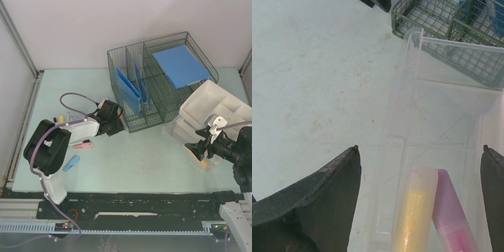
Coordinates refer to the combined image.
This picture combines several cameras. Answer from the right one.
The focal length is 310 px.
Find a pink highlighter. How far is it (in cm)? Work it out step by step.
Location: (461, 232)
Edge pixels: (442, 239), (470, 228)
Apparent span = sqrt((470 - 442)^2 + (239 - 228)^2) = 30 px
Physical span: about 2.1 cm
Distance from the camera = focal length * physical span / apparent span = 310 * 2.1 / 30 = 21.7 cm
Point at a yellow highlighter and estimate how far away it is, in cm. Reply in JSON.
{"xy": [410, 225], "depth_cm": 19.7}
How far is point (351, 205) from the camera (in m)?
0.127
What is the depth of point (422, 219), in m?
0.200
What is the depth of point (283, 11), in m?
0.467
